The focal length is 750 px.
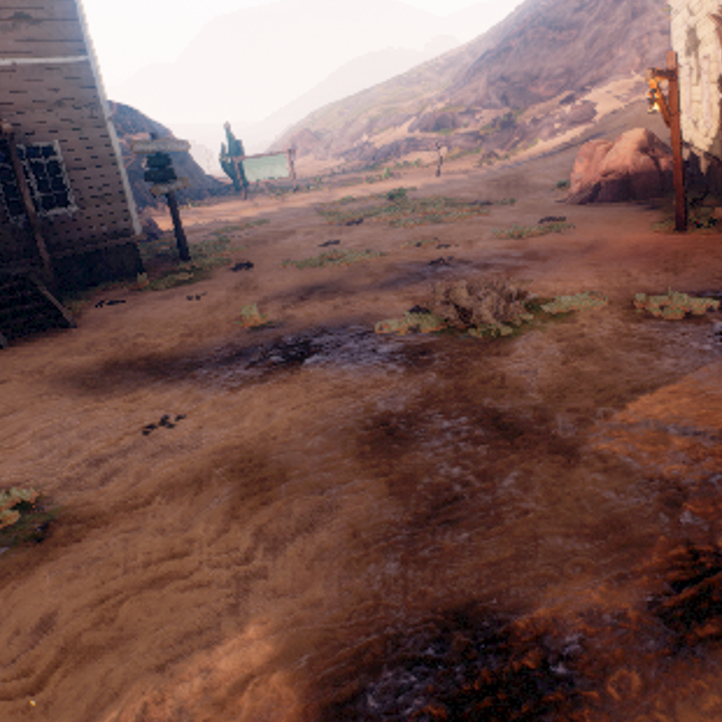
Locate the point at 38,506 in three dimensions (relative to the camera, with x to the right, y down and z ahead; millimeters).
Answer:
(-2663, 1222, 6879)

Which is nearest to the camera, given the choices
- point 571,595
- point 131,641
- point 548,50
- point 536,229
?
point 571,595

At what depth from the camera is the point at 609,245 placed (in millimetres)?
13758

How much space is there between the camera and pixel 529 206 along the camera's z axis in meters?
21.2

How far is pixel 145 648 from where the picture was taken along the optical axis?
4.74 m

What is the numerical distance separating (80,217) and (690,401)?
49.7 ft

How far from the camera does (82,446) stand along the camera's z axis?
27.0ft

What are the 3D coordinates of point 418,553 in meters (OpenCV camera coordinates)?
(0.42, 1.29, 5.09)

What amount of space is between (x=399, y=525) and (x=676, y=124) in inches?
446

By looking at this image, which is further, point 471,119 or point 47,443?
point 471,119

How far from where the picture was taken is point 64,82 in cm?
1736

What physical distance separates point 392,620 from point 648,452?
2582 millimetres

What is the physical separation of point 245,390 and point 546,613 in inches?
214

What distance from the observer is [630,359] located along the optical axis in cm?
773

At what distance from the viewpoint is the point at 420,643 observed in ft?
13.8

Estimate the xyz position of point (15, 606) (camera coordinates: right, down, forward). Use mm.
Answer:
(-2248, 1631, 5459)

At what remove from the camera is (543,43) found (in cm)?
5129

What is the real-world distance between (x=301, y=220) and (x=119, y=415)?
18.3m

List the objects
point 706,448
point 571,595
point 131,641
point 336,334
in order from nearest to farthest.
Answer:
point 571,595
point 131,641
point 706,448
point 336,334

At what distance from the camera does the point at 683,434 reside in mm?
5901

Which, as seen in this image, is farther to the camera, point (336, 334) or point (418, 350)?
point (336, 334)

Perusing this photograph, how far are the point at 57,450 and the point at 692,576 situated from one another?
6395 mm

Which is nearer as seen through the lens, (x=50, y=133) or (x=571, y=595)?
(x=571, y=595)
